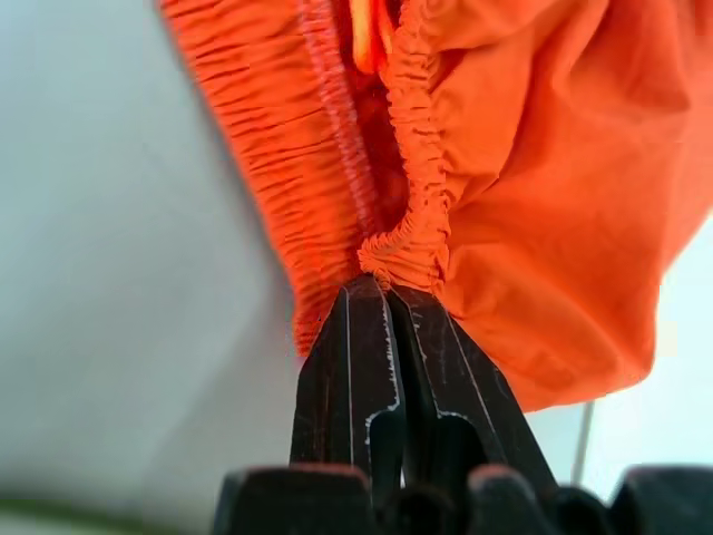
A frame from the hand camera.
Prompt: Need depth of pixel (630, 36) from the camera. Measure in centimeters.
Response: Roughly 11.8 centimeters.

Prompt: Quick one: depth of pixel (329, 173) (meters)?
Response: It's 0.090 meters away.

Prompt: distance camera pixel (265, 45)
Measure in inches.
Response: 3.1 inches from the camera.

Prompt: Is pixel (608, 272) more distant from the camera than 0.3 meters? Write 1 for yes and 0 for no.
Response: 0

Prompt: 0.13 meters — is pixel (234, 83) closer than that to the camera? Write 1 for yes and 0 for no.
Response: 1

